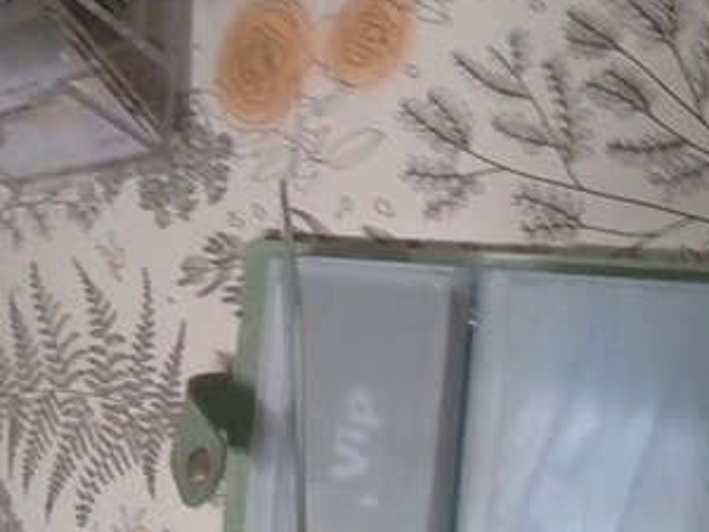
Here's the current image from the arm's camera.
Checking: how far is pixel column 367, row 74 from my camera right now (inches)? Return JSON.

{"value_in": 10.3}

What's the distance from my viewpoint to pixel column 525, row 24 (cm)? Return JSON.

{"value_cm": 23.0}

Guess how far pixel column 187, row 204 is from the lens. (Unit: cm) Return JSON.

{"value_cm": 30.6}

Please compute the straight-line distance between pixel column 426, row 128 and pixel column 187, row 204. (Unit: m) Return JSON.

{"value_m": 0.096}

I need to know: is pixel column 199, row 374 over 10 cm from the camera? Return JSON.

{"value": true}

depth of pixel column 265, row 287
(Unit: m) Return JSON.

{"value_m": 0.269}

